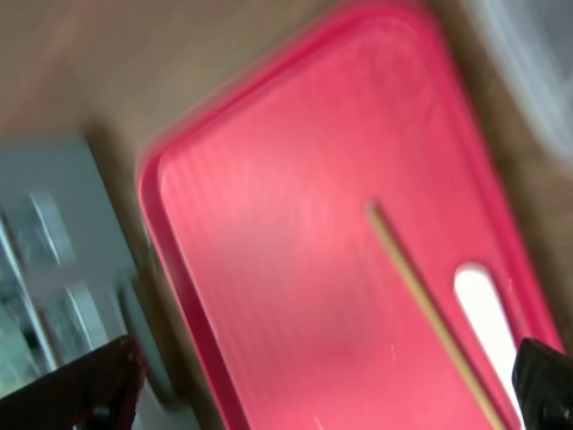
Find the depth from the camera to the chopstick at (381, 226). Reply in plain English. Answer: 0.268 meters, roughly.
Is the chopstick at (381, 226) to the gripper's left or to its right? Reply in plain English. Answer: Right!
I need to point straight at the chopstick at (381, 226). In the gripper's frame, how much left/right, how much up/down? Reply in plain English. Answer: Go 0.036 meters right and 0.048 meters down.
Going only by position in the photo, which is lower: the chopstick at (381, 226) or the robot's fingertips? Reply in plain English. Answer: In the photo, the robot's fingertips appear lower than the chopstick at (381, 226).
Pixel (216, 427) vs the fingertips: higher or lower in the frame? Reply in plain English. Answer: Pixel (216, 427) is lower in the frame.
